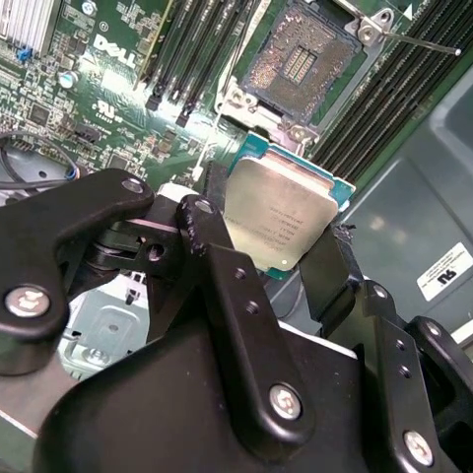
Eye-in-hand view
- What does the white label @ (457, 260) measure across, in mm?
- 13 millimeters
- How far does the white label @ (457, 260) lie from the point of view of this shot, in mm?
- 186 millimeters
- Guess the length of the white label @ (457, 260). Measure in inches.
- 1 inch
